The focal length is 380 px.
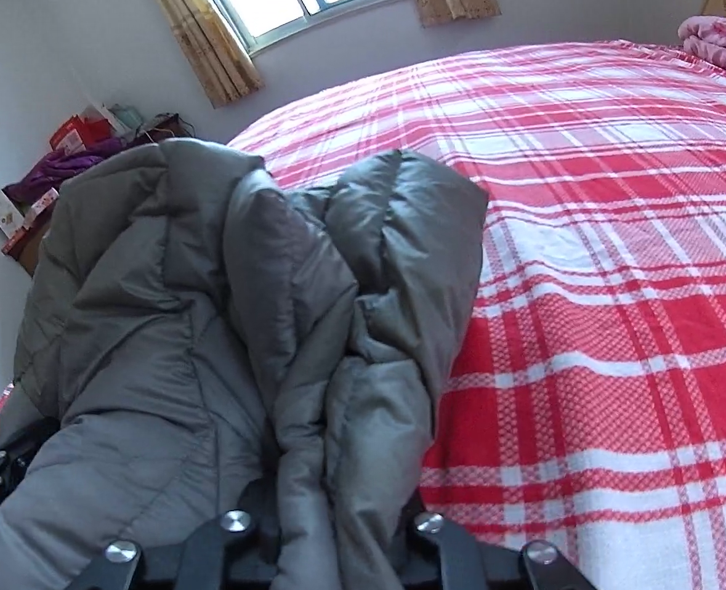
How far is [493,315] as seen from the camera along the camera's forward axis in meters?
0.170

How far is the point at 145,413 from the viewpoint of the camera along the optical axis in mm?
115

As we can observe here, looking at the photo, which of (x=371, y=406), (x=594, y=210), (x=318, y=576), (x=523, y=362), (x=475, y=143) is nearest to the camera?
(x=318, y=576)

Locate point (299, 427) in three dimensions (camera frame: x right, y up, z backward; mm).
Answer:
(-18, -37, -100)

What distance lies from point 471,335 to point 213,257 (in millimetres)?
116

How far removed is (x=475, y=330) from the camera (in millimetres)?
167

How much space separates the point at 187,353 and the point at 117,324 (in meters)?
0.040

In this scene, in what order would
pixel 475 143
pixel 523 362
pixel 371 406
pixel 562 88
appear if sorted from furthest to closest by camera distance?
pixel 562 88 > pixel 475 143 > pixel 523 362 > pixel 371 406

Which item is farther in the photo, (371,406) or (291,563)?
(371,406)

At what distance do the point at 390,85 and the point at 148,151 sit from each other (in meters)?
0.793

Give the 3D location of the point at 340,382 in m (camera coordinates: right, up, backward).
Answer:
(-0.006, -0.025, -0.106)

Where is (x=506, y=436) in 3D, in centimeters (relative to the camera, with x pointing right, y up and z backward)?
(5.3, -4.9, -12.4)

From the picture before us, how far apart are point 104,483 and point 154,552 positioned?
4.7cm

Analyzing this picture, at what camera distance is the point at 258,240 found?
11.9 centimetres

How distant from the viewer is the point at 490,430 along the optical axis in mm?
128

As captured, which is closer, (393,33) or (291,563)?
(291,563)

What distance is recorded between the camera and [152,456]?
0.338ft

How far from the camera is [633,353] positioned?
128 mm

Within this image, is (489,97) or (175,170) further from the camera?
(489,97)

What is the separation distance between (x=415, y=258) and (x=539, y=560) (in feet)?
0.309

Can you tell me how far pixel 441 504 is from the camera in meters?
0.112

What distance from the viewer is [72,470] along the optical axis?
3.46 inches

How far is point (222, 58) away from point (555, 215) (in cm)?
213.0
